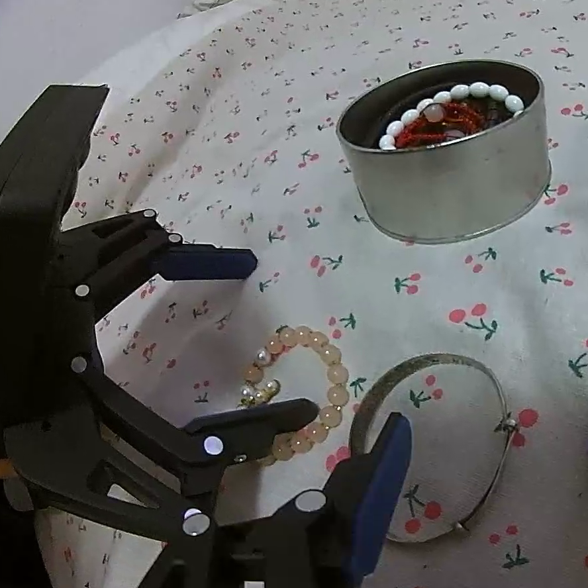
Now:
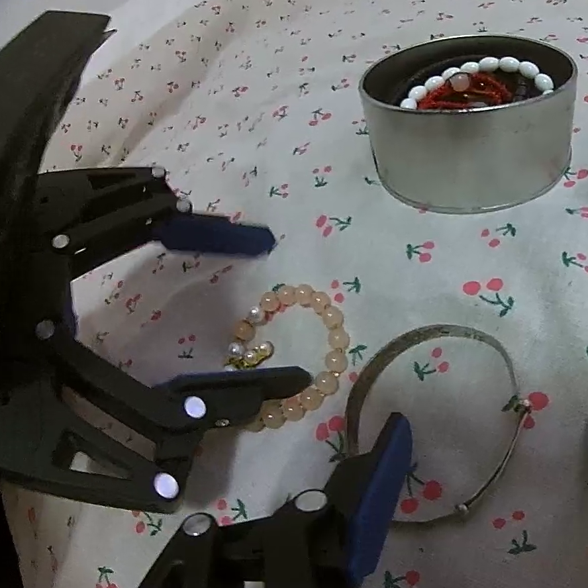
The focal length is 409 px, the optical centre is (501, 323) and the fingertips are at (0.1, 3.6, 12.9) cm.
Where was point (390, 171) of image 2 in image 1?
[376, 207]
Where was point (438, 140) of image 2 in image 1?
[415, 176]
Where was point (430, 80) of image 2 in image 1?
[405, 114]
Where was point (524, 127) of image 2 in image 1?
[495, 153]
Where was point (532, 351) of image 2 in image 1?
[517, 371]
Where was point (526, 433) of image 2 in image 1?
[517, 451]
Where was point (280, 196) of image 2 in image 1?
[277, 240]
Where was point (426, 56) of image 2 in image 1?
[400, 90]
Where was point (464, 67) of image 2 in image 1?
[437, 97]
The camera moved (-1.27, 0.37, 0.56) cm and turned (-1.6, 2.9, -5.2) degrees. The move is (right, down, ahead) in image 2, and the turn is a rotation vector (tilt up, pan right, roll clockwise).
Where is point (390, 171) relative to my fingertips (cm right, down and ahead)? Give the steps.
Match in image 1: (376, 207)
Lens distortion: large, but it mostly cancels out here
With the camera's turn undone = (376, 207) rotated by (1.6, -2.9, 5.2) degrees = (364, 180)
Disparity in x = 364 − 390 = -26 px
Pixels from centre = 364 − 501 = -137 px
Depth = (focal length × move right − pixels from centre × move ahead) / disparity = (409 × (-1.27) − (-137) × 0.56) / (-26) = (-519.43 − (-76.72)) / (-26) = -442.71 / (-26) = 17.0 cm
Right of the camera ≈ -5.0 cm
Down from the camera ≈ -6.8 cm
Offset = (right, down, depth) − fingertips = (-5.0, -6.8, 17.0) − (0.1, 3.6, 12.9) = (-5.1, -10.4, 4.1) cm
Between the fingers? no
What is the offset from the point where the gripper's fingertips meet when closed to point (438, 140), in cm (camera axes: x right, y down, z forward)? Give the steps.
Match in image 1: (415, 176)
Lens distortion: large, but it mostly cancels out here
With the camera's turn undone = (415, 176) rotated by (1.6, -2.9, 5.2) degrees = (407, 153)
Disparity in x = 407 − 438 = -31 px
Pixels from centre = 407 − 501 = -94 px
Depth = (focal length × move right − pixels from centre × move ahead) / disparity = (409 × (-1.27) − (-94) × 0.56) / (-31) = (-519.43 − (-52.64)) / (-31) = -466.79 / (-31) = 15.1 cm
Right of the camera ≈ -2.5 cm
Down from the camera ≈ -7.3 cm
Offset = (right, down, depth) − fingertips = (-2.5, -7.3, 15.1) − (0.1, 3.6, 12.9) = (-2.6, -10.9, 2.2) cm
Between the fingers? no
